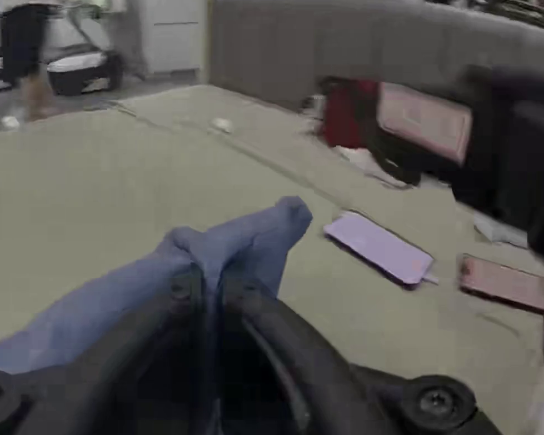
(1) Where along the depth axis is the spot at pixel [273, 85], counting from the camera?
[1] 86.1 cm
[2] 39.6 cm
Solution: 1
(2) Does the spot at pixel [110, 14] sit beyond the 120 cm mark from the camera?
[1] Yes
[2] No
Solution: 1
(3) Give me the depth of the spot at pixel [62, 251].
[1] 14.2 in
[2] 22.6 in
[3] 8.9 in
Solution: 1
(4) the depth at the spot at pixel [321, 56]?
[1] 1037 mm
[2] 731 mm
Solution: 2
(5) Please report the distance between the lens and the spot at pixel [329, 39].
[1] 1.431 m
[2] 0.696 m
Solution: 2
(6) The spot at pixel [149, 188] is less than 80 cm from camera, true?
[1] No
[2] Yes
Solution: 2
